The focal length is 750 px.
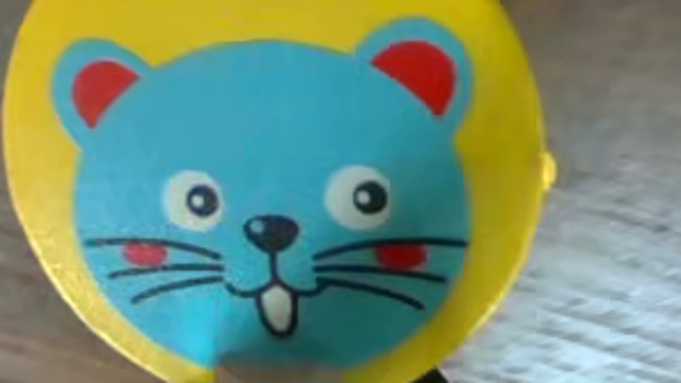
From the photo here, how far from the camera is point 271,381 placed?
0.07 m

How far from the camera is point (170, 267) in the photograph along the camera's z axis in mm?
69

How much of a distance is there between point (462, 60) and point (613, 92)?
0.03 meters

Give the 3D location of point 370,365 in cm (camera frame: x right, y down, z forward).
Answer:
(0.3, 1.6, 7.3)

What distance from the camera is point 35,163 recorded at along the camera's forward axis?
0.07 meters

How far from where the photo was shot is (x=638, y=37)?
76 mm

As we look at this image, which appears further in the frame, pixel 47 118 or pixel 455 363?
pixel 455 363

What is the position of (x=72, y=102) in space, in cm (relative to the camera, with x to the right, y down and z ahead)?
(-2.3, -0.8, 6.4)

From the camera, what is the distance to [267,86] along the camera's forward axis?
0.06 metres

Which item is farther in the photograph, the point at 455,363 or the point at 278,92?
the point at 455,363

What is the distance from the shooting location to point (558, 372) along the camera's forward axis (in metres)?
0.10

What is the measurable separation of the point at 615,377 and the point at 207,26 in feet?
0.23

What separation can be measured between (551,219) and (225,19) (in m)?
0.05

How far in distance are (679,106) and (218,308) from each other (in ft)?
0.17

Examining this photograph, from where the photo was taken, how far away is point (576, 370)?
9.8 centimetres

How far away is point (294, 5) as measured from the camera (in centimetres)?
6.0

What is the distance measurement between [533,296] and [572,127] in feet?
0.08

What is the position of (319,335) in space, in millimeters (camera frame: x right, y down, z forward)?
(-2, 13, 71)

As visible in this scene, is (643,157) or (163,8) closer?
(163,8)

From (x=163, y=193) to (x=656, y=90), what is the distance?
2.03 inches

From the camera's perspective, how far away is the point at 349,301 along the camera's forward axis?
0.229 ft
